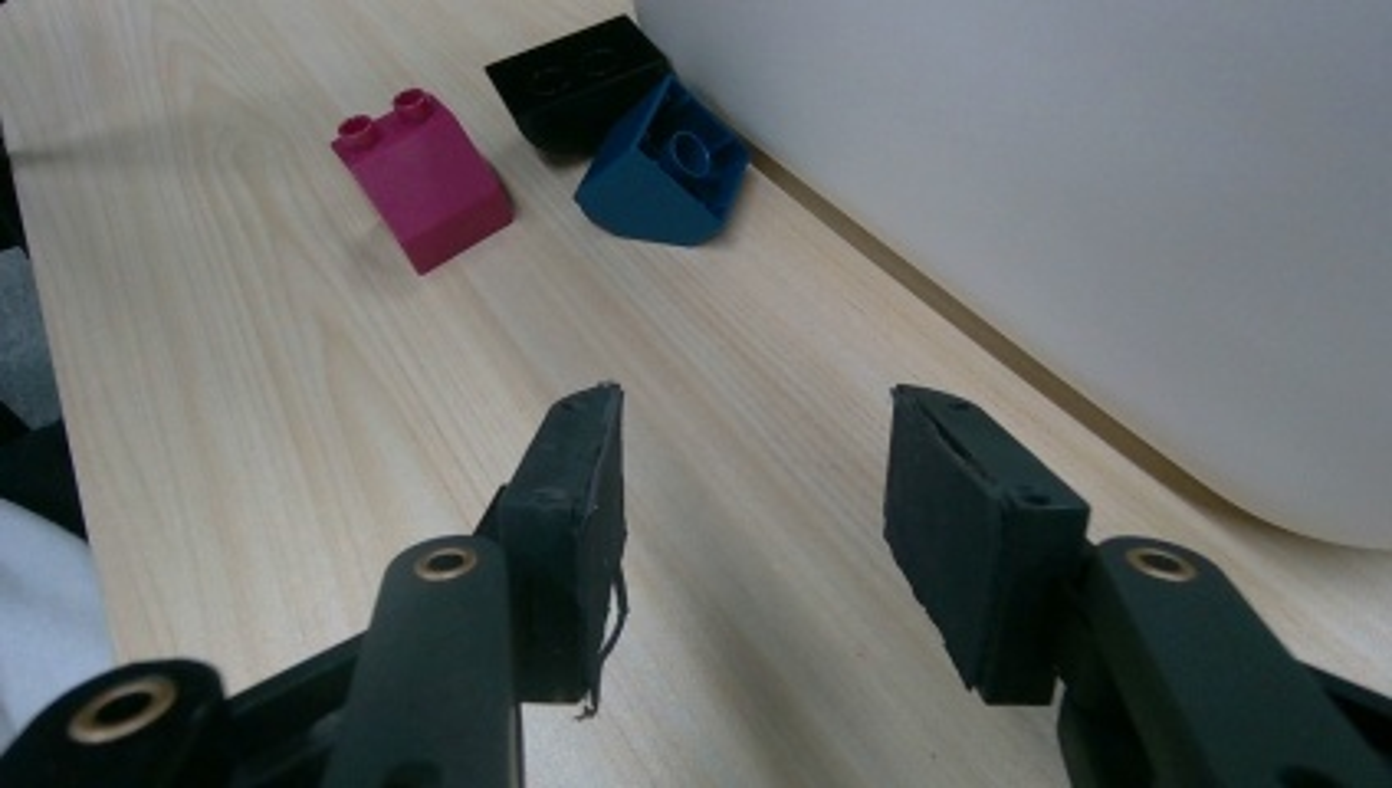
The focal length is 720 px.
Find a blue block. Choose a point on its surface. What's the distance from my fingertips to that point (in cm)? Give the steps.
Where the fingertips would meet: at (751, 435), depth ≈ 11.2 cm
Blue block: at (658, 188), depth ≈ 18.2 cm
Ahead = object depth - fingertip depth = 18.2 - 11.2 = 7.0 cm
Right of the fingertips ≈ -1.8 cm
Down from the fingertips ≈ -5.9 cm
Distance = √(ahead² + right² + down²) = √(7.0² + (-1.8)² + (-5.9)²) = 9.3 cm
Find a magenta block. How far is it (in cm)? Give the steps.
Pixel: (428, 178)
Edges: (383, 115), (471, 246)
Span in the image = √((471 - 383)² + (246 - 115)²) = 158 px
Actual span ≈ 4.2 cm
Depth = focal length · actual span / span in the image = 720 · 4.2 / 158 = 19.1 cm
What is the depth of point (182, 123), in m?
0.259
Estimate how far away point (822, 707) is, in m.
0.128
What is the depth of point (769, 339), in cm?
17.6
